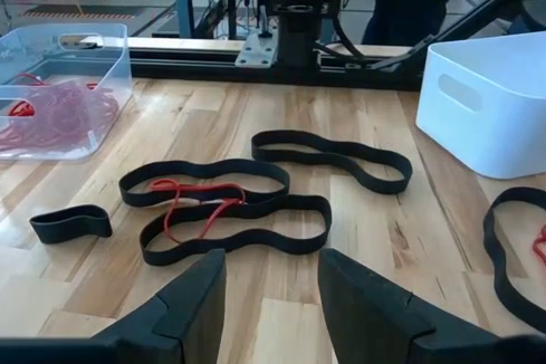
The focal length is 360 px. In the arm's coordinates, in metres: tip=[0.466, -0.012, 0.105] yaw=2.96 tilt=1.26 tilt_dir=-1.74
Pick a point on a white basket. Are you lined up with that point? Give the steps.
White basket: at (507, 111)
Going straight down, the gripper lands: below the image
Gap right in the image ≈ 0.196 m
Gap up in the image ≈ 0.195 m
Image right, in the arm's axes = (cos(yaw), sin(yaw)) = (cos(2.96), sin(2.96)) = (-0.984, 0.181)
Image up, in the arm's axes = (-sin(yaw), cos(yaw)) = (-0.181, -0.984)
Move = gap right × image right + gap up × image up = 0.196 × (-0.984, 0.181) + 0.195 × (-0.181, -0.984) = (-0.228, -0.156) m
Goal = tip + move = (0.466, -0.012) + (-0.228, -0.156) = (0.238, -0.168) m
Length of the move = √((-0.228)² + (-0.156)²) = 0.276 m
Lined up (within 0.02 m)? 0.276 ≥ 0.02, so no
